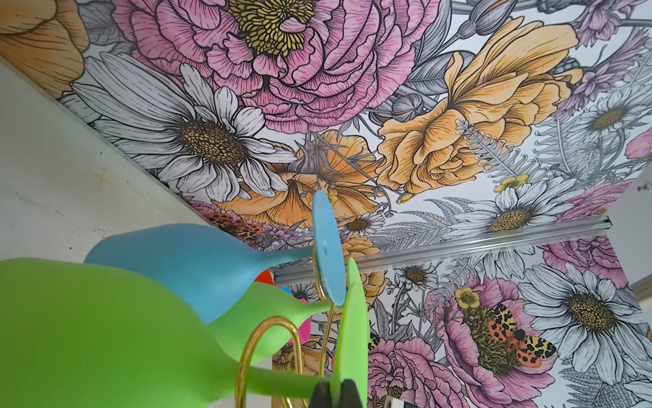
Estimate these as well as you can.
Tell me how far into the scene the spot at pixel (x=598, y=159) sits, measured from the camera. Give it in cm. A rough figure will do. 63 cm.
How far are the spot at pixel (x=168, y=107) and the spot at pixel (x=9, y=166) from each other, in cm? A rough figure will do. 18 cm.
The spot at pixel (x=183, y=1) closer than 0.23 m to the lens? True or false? False.
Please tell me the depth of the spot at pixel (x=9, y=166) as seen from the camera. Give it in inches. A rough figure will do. 14 in.
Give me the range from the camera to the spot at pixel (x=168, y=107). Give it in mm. 457 mm.
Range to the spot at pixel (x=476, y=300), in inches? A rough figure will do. 33 in.
